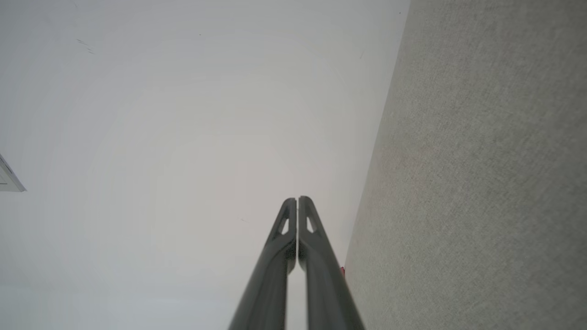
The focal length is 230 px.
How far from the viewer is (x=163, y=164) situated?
58.8 centimetres

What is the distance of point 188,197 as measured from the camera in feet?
2.10

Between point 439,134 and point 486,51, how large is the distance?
0.08m

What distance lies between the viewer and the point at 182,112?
1.737 ft

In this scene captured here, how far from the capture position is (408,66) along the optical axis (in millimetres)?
296

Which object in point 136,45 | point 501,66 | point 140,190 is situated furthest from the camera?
point 140,190

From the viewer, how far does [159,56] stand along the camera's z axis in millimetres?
466

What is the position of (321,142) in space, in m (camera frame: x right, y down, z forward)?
(0.078, -0.057, 0.586)

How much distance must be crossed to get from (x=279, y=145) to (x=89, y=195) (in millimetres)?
547

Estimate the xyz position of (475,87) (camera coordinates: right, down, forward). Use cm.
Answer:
(14.5, -6.1, 17.3)

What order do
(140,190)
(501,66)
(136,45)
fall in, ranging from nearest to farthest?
(501,66) < (136,45) < (140,190)

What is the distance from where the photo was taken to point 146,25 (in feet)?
1.43

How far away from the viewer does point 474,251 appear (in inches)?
6.83

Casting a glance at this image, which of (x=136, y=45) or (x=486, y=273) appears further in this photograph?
(x=136, y=45)

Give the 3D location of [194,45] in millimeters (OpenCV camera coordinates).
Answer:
(-202, -248, 464)

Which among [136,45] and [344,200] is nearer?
[136,45]

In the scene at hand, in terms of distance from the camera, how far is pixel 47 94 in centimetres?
48.1

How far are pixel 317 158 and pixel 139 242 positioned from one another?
0.61 m

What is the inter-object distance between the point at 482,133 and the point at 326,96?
1.282ft

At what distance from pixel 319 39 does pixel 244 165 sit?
0.35m

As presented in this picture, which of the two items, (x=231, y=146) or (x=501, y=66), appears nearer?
(x=501, y=66)

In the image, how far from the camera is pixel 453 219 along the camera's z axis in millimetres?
197

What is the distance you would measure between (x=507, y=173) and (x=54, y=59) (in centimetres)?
74.4
